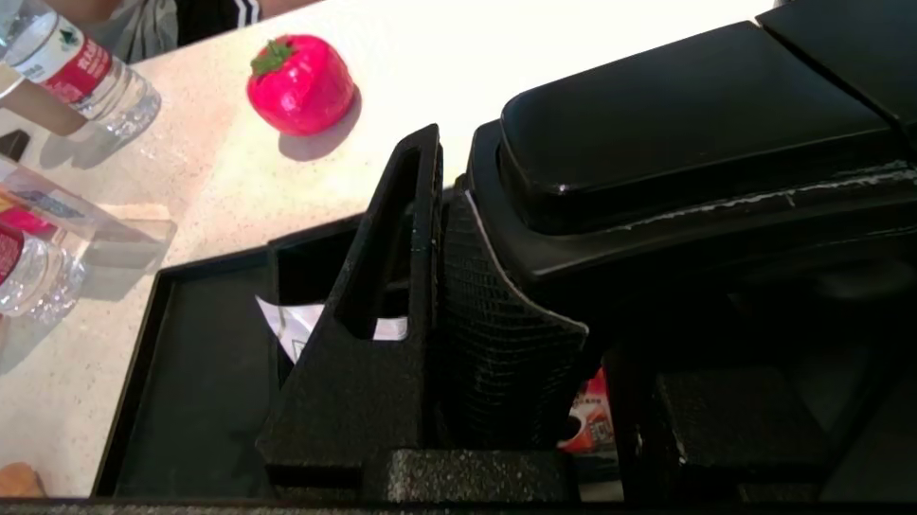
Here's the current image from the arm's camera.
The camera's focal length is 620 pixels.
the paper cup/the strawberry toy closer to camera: The strawberry toy.
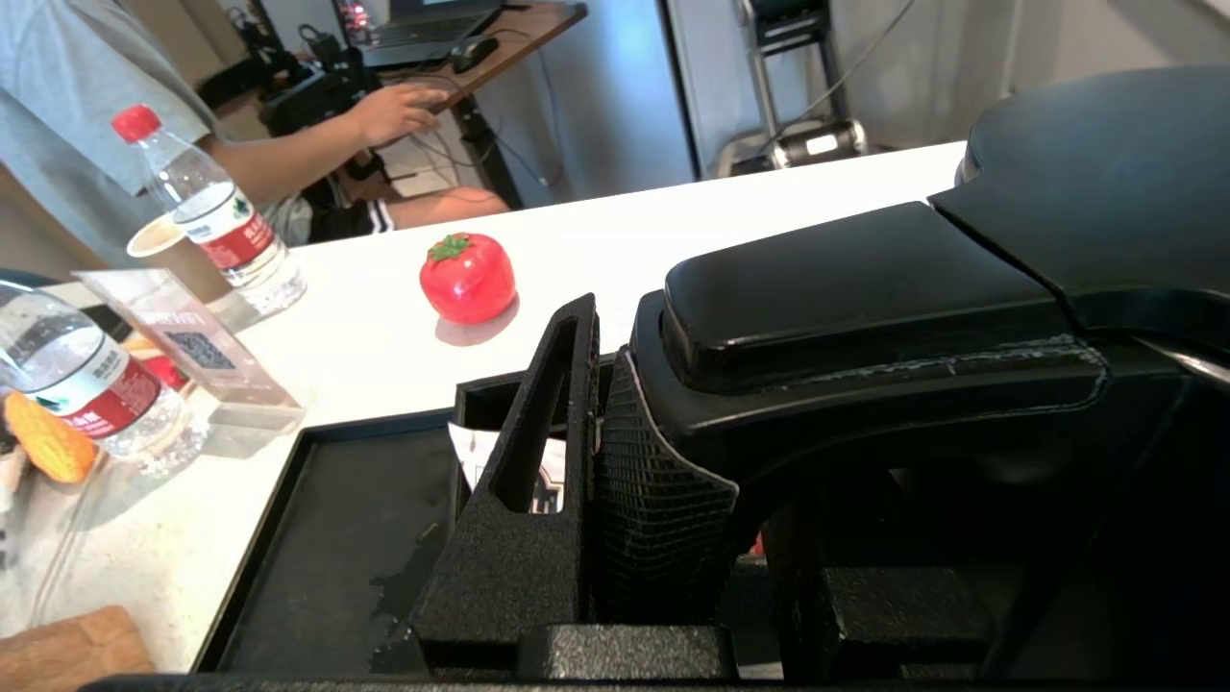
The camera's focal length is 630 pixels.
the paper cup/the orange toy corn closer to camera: The orange toy corn.
